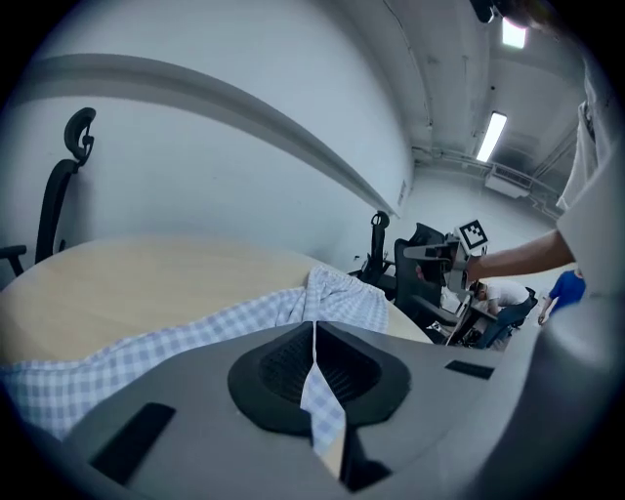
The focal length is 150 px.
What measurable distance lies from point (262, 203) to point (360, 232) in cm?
173.9

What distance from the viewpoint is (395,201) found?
2.689 m

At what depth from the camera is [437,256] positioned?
265mm

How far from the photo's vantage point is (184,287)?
0.760ft

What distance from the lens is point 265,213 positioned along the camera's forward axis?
104.5 cm

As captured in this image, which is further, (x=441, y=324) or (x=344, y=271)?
(x=344, y=271)

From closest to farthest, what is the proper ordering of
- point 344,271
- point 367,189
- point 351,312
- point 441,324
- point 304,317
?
point 304,317, point 351,312, point 441,324, point 367,189, point 344,271

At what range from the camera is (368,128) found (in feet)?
4.329

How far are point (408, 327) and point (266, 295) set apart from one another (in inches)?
13.94

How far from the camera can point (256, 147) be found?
0.813 meters

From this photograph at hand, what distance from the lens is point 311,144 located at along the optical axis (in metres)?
1.052

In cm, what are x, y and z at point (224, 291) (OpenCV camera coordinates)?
(-18.0, 8.6, 26.8)

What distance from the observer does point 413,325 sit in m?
0.323

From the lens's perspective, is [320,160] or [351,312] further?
[320,160]

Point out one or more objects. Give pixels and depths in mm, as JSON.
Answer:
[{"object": "pants", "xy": [194, 338], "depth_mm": 149}]

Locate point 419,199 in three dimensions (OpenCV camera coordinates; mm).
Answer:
(2692, -1259, 3180)

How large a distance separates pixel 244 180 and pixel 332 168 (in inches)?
35.20

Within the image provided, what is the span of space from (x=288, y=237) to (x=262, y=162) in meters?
0.644
